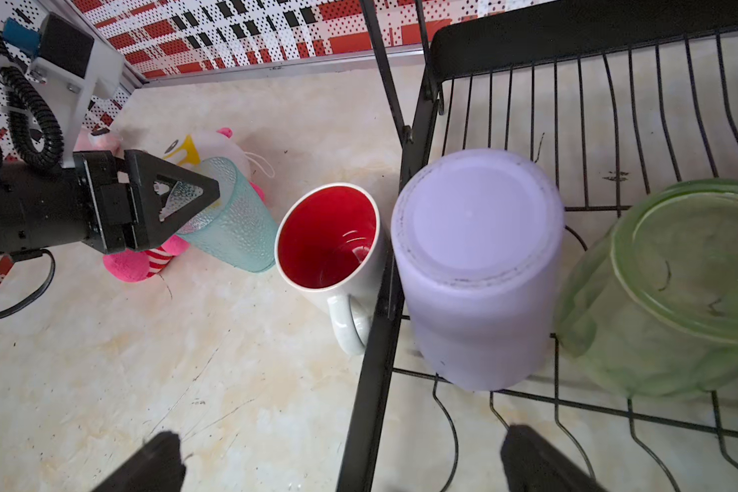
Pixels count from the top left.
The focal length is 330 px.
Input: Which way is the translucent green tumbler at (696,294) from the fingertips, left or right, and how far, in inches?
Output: Just about 5.3 inches right.
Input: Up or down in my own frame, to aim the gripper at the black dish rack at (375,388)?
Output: For pointing at the black dish rack at (375,388), the required vertical shift in the end effector's frame is down.
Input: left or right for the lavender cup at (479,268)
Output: That's right.
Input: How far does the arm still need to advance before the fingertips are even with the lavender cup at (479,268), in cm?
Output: I'd say 4.3 centimetres.
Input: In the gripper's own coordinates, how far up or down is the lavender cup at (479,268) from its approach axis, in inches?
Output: The gripper's vertical error to the lavender cup at (479,268), expressed in its own frame, is 1.4 inches up.
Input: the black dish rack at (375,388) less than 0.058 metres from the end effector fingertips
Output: Nope
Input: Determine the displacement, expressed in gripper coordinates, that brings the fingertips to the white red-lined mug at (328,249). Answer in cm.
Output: Go 1.2 centimetres left, 3.0 centimetres down and 20.8 centimetres forward.
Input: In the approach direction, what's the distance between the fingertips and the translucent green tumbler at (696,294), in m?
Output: Still 0.048 metres.
